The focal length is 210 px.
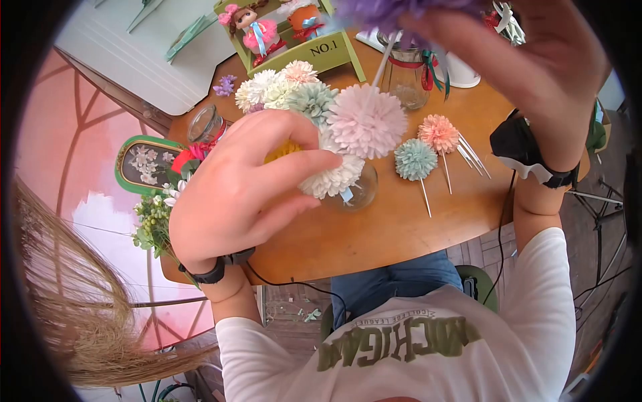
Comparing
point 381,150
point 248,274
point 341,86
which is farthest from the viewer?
point 341,86

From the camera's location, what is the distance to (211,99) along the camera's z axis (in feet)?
1.784

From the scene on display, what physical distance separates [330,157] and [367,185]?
0.597 ft

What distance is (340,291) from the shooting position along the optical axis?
0.556m

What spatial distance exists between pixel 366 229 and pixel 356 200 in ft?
0.157

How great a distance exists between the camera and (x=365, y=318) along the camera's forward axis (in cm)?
28.6

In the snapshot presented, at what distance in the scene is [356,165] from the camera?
0.533 feet

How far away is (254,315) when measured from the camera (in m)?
0.290

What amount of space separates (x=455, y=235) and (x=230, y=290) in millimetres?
348

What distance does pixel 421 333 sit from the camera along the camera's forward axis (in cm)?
20.2

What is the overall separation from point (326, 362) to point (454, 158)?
359 mm

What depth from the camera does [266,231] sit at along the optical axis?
0.481 feet

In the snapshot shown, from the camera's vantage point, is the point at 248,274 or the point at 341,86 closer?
the point at 248,274

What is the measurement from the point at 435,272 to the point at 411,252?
28.3 centimetres

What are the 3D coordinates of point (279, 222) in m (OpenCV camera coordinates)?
(-0.037, 0.016, 0.152)

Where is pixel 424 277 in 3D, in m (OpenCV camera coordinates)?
(0.260, 0.209, 0.485)

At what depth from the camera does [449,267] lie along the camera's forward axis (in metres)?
0.488

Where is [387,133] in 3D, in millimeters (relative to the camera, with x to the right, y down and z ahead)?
(43, -49, 139)

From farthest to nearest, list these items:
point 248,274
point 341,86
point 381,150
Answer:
point 341,86
point 248,274
point 381,150

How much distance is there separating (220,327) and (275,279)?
0.131 meters

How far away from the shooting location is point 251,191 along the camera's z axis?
112 mm

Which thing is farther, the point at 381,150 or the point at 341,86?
the point at 341,86
